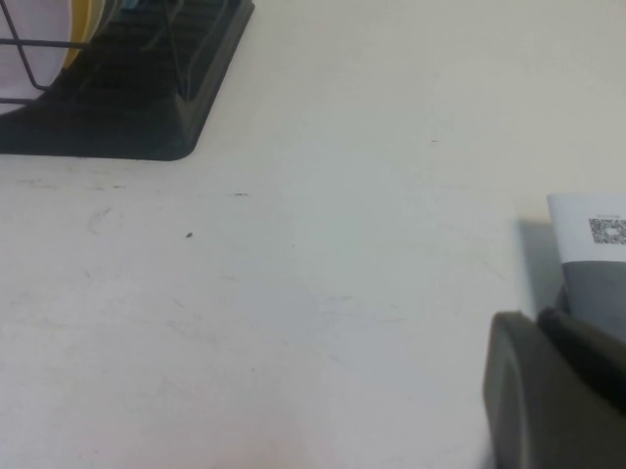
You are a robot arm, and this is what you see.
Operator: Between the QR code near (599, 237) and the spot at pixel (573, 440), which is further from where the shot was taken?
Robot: the QR code near (599, 237)
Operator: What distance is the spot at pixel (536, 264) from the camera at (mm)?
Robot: 318 mm
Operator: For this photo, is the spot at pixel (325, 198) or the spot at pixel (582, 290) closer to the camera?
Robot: the spot at pixel (582, 290)
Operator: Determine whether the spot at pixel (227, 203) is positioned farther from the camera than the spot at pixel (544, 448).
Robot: yes
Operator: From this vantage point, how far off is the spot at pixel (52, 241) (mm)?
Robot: 343 mm
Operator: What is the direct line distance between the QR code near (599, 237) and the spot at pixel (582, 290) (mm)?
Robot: 36 mm
